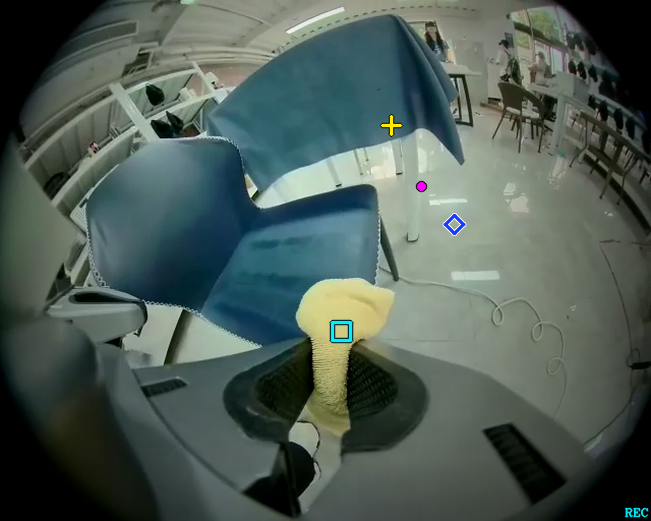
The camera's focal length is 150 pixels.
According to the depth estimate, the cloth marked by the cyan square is 7.5 centimetres from the camera.
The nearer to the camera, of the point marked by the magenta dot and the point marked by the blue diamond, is the point marked by the blue diamond.
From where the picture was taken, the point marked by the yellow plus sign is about 30.5 centimetres away.
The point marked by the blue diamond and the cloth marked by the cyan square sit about 85.3 centimetres from each other.
